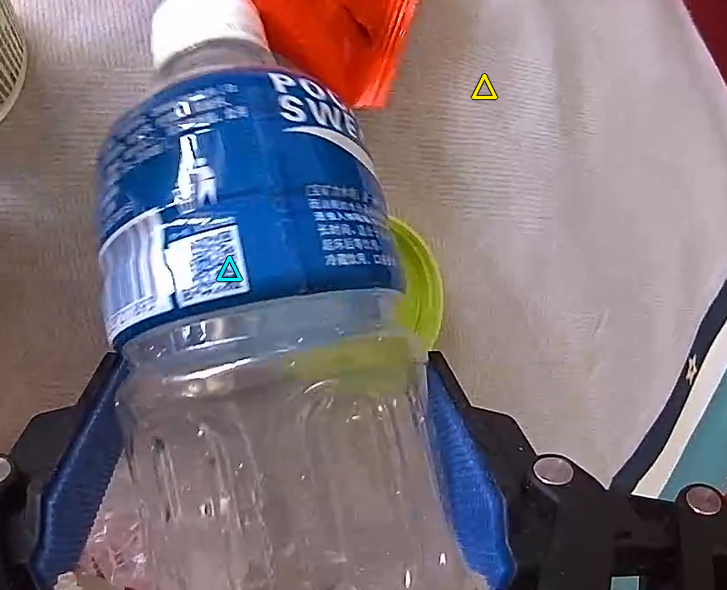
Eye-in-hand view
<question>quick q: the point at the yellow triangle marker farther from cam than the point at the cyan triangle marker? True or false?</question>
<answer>True</answer>
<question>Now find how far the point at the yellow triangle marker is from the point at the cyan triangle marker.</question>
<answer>Approx. 13.8 centimeters</answer>
